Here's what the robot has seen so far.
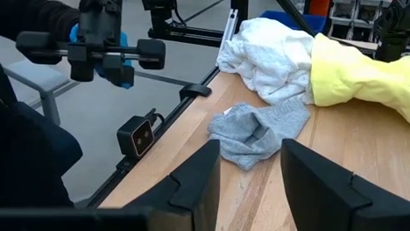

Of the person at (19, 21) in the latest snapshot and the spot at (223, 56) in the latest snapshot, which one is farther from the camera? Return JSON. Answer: {"result": "spot at (223, 56) in the latest snapshot"}
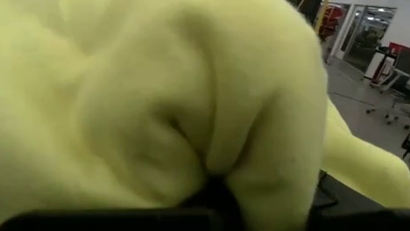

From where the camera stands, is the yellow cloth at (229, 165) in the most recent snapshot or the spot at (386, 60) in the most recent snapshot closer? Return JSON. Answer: {"result": "yellow cloth at (229, 165) in the most recent snapshot"}
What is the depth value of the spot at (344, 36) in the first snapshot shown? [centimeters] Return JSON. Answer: {"result_cm": 204.0}
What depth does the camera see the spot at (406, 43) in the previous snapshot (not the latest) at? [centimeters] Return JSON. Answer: {"result_cm": 56.7}
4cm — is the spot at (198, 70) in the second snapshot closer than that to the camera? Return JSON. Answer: {"result": false}
